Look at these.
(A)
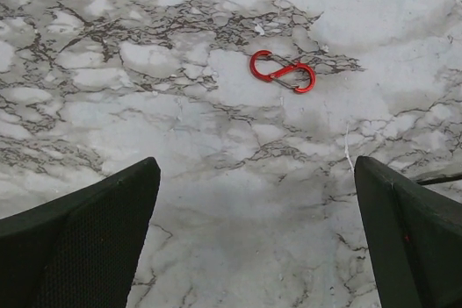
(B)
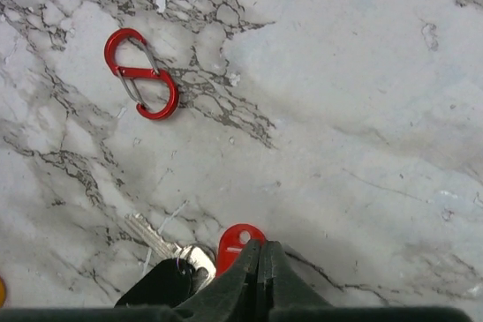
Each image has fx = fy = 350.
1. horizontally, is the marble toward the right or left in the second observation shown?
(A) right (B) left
A
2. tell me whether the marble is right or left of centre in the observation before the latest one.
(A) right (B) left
B
